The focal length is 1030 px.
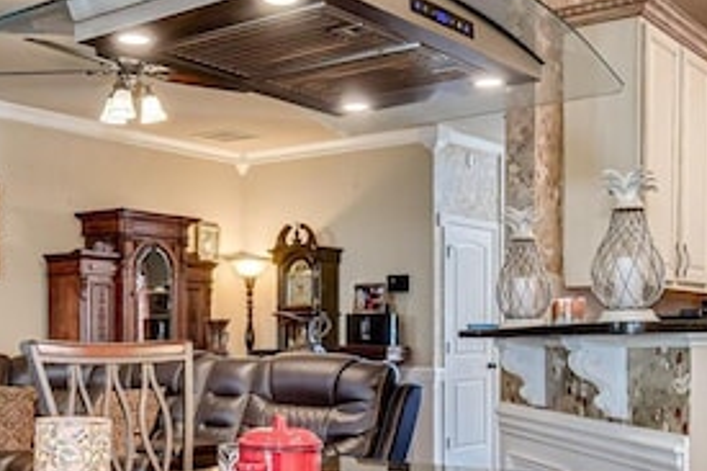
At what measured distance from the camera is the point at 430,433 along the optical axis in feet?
23.0

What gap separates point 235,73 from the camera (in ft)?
6.86

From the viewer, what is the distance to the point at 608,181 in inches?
118

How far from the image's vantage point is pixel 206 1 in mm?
1654

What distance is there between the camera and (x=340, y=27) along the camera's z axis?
1.76 meters

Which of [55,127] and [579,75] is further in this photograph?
[55,127]

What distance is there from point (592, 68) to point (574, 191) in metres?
1.62

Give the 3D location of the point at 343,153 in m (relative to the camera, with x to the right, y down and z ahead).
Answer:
(-0.08, -0.61, 7.91)

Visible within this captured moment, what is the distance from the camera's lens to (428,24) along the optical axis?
5.73 ft

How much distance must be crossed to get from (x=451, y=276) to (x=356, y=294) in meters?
0.97

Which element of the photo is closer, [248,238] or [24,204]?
[24,204]

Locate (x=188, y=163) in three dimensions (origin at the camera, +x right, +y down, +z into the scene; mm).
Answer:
(-1279, -549, 8021)

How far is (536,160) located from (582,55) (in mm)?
1518

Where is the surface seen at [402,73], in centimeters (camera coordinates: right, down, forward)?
(9, -31, 206)

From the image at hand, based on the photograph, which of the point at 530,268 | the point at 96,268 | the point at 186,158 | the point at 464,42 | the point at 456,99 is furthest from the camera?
the point at 186,158

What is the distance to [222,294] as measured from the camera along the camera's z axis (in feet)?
26.6

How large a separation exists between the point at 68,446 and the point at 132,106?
3.56 metres

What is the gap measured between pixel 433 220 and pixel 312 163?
1.24 m

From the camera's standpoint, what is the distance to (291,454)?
1.31 m

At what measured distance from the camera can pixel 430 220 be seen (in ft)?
24.4

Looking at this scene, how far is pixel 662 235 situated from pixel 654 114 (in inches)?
18.2

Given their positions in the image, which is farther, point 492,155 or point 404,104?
point 492,155

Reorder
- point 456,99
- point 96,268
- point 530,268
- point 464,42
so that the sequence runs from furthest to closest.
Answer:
point 96,268 > point 530,268 > point 456,99 > point 464,42
